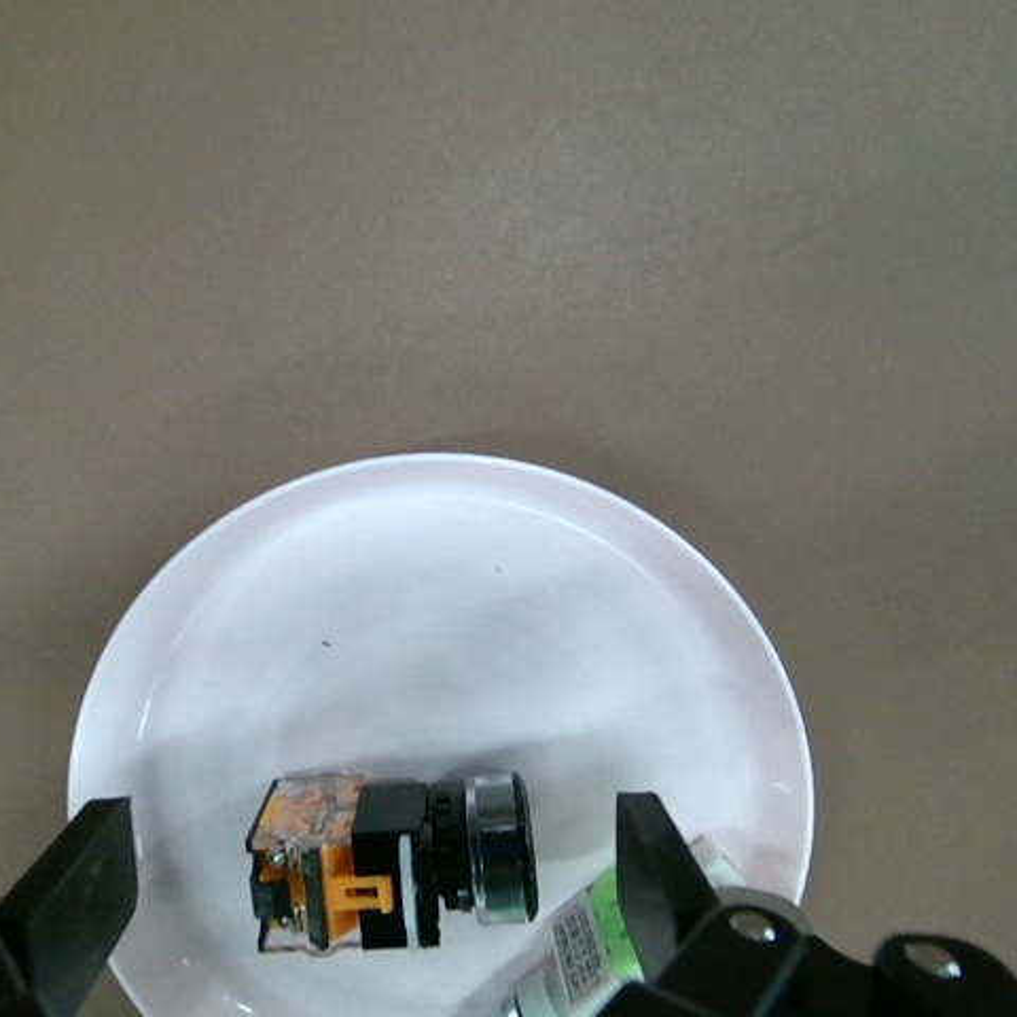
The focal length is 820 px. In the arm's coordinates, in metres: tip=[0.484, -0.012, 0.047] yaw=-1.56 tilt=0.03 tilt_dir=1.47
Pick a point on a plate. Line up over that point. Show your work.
Plate: at (403, 615)
Going straight down, the gripper lands at: (392, 715)
Gap right in the image ≈ 0.004 m
Gap up in the image ≈ 0.028 m
Image right, in the arm's axes = (cos(yaw), sin(yaw)) = (cos(-1.56), sin(-1.56)) = (0.011, -1.000)
Image up, in the arm's axes = (-sin(yaw), cos(yaw)) = (1.000, 0.011)
Move = gap right × image right + gap up × image up = 0.004 × (0.011, -1.000) + 0.028 × (1.000, 0.011) = (0.028, -0.004) m
New position = tip + move = (0.484, -0.012) + (0.028, -0.004) = (0.512, -0.016) m
Length of the move = √(0.028² + (-0.004)²) = 0.028 m
Lined up to begin with (within 0.02 m)? 0.028 ≥ 0.02, so no
